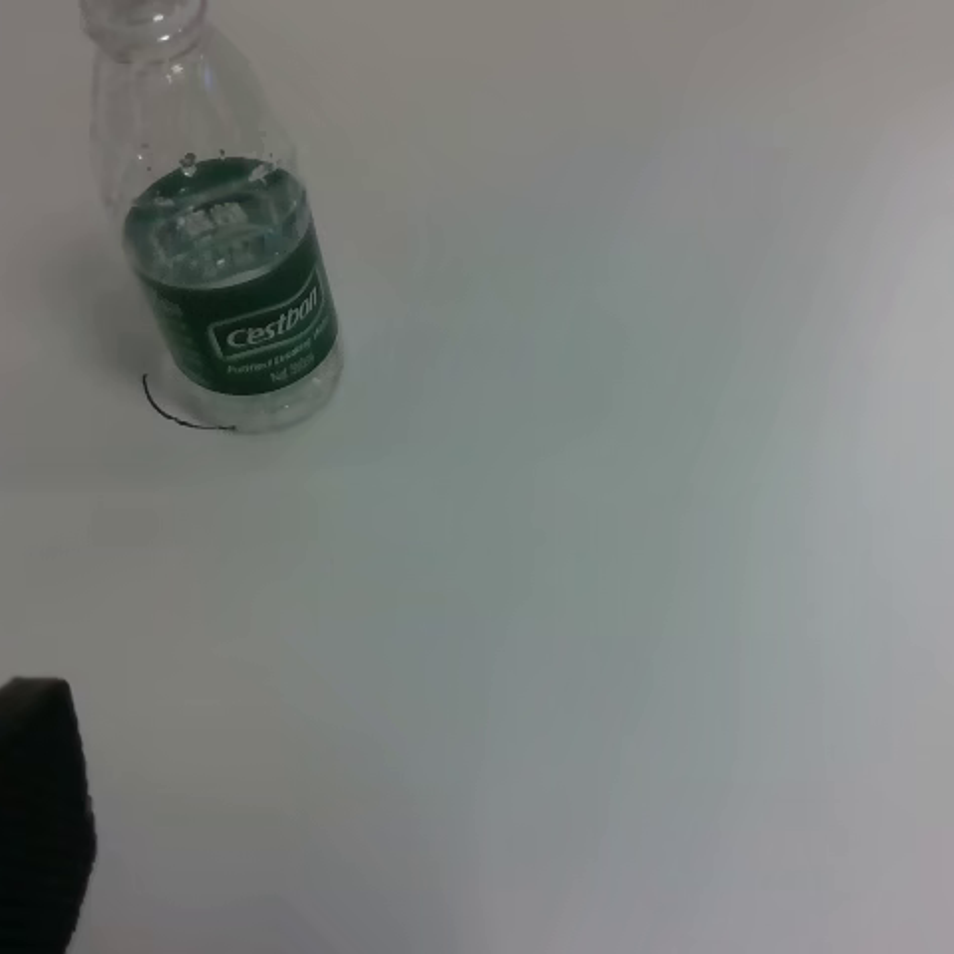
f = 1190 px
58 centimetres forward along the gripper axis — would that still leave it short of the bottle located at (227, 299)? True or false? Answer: false
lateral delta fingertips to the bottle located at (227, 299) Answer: left 9.9 centimetres
